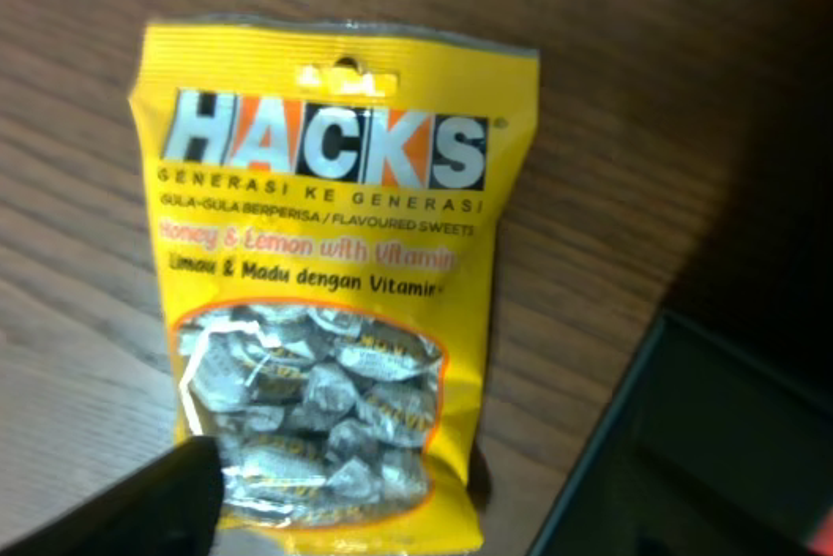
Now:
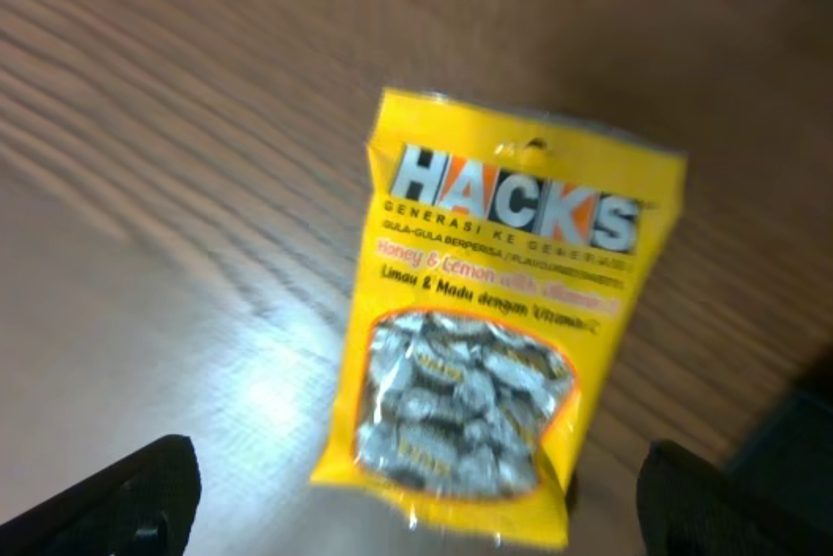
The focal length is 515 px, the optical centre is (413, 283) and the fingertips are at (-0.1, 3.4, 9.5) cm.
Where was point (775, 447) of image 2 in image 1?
[650, 385]
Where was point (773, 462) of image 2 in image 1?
[649, 402]
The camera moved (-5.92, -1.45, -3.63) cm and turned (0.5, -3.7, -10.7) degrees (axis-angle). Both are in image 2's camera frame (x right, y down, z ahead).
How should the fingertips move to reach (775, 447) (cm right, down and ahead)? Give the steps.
Same point in image 1: (650, 385)
Lens distortion: small
With the camera's turn undone = (650, 385) rotated by (-0.5, 3.7, 10.7) degrees = (667, 440)
Shift in x = 667 - 775 = -108 px
Pixels from centre = 667 - 413 = 254 px
Depth = (focal length * move right - pixels from centre * move ahead) / shift = (515 * (-5.92) - 254 * (-3.63)) / (-108) = (-3048.8 - (-922.02)) / (-108) = -2126.78 / (-108) = 19.7 cm
Right of the camera: about 14.1 cm
Down from the camera: about 6.4 cm
Offset = (right, down, depth) - fingertips = (14.1, 6.4, 19.7) - (-0.1, 3.4, 9.5) = (14.2, 3.0, 10.2) cm
Between the fingers? no
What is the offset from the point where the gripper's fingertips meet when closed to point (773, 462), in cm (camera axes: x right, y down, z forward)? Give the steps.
Same point in image 1: (649, 402)
Lens distortion: small
With the camera's turn undone = (649, 402) rotated by (-0.5, 3.7, 10.7) degrees = (663, 457)
Shift in x = 663 - 773 = -110 px
Pixels from centre = 663 - 413 = 250 px
Depth = (focal length * move right - pixels from centre * move ahead) / shift = (515 * (-5.92) - 250 * (-3.63)) / (-110) = (-3048.8 - (-907.5)) / (-110) = -2141.3 / (-110) = 19.5 cm
Right of the camera: about 13.9 cm
Down from the camera: about 6.9 cm
Offset = (right, down, depth) - fingertips = (13.9, 6.9, 19.5) - (-0.1, 3.4, 9.5) = (14.0, 3.5, 10.0) cm
Between the fingers? no
